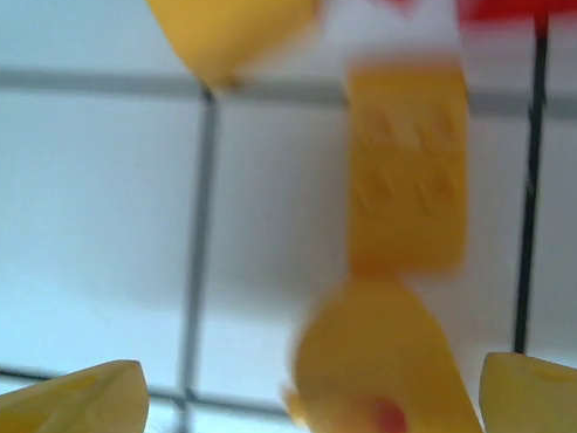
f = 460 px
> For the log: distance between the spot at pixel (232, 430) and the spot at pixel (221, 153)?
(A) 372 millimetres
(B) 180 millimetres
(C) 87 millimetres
(C)
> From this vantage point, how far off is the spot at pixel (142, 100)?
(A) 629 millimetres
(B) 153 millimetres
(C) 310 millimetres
(B)
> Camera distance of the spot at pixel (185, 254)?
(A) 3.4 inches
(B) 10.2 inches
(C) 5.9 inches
(C)
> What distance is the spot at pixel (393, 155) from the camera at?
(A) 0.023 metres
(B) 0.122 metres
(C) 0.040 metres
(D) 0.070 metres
(B)
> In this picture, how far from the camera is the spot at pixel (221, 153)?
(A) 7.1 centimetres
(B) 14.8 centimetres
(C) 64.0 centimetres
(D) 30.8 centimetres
(B)
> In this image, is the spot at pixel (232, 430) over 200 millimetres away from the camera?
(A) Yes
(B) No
(B)
